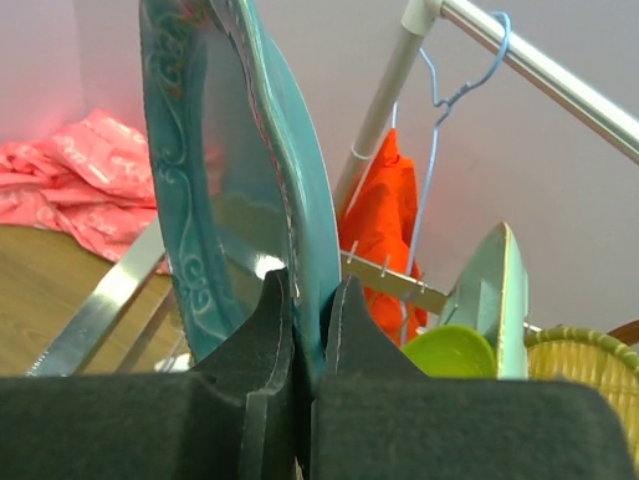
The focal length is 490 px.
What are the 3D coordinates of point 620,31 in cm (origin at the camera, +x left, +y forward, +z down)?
(-29.9, 45.9, -20.6)

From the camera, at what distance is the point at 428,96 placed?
591 millimetres

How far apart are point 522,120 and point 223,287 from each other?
0.458 m

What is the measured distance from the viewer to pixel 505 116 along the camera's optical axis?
563 mm

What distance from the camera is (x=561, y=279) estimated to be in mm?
660

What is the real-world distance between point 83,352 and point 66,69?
728mm

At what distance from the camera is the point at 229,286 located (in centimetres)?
23.0

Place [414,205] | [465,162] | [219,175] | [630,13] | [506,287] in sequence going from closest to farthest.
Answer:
[219,175], [506,287], [630,13], [414,205], [465,162]

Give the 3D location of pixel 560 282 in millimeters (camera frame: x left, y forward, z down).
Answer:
(-334, 665, 60)

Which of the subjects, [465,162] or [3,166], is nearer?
[465,162]

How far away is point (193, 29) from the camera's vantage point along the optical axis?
187 mm

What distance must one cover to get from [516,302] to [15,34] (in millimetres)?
772

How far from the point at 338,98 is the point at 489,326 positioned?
1.477 ft

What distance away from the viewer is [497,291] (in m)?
0.282

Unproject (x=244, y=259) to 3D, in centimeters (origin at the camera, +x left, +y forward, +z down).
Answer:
(3.2, 21.1, 0.8)

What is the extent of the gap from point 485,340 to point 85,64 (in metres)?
0.823

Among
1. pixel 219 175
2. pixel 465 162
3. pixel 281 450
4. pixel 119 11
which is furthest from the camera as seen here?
pixel 119 11

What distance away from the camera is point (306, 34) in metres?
0.616

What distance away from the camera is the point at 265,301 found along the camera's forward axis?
0.117 m

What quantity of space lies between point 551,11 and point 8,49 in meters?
0.722

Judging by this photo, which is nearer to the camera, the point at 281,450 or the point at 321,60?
the point at 281,450

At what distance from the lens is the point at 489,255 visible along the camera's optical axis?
32.0 centimetres

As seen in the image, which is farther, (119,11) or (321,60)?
(119,11)
